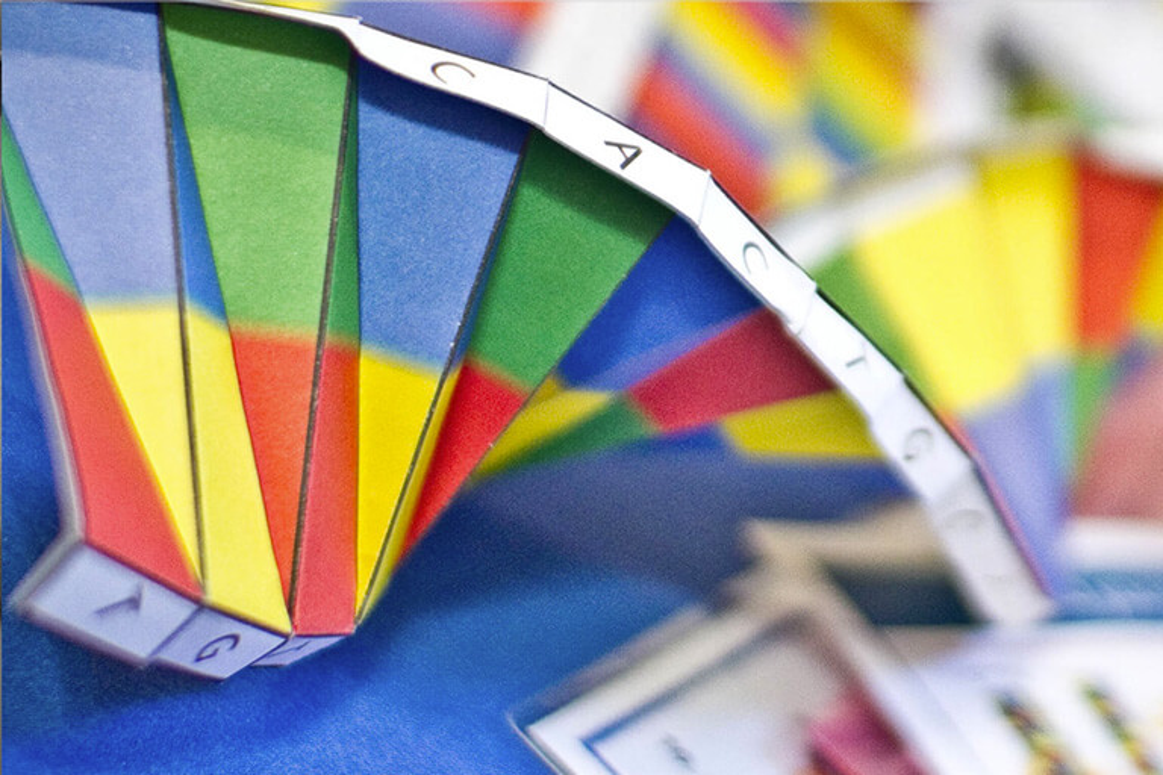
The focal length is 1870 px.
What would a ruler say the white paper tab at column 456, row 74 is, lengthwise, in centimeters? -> 2.6 cm.
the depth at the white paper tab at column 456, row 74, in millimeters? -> 233 mm.
